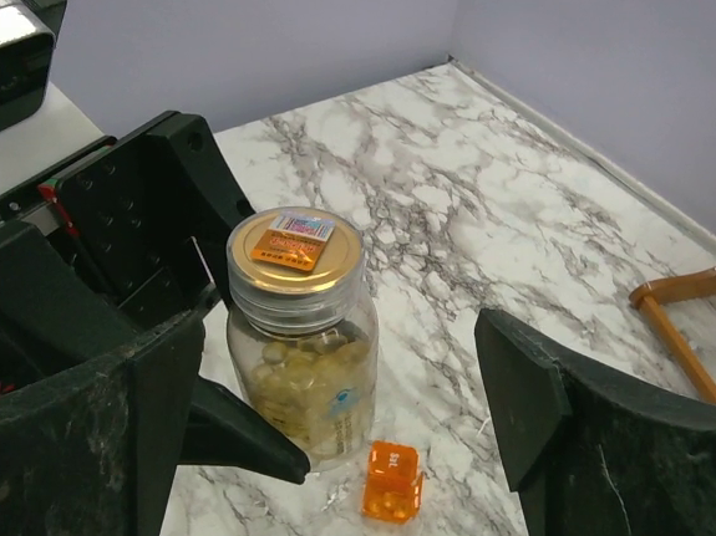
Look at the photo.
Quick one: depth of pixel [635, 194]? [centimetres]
67.6cm
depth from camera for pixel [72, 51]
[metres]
0.571m
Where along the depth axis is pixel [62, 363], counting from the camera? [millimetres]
146mm
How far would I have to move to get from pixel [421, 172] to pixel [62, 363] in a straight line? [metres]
0.577m
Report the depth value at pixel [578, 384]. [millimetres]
87mm
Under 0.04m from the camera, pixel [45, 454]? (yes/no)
No
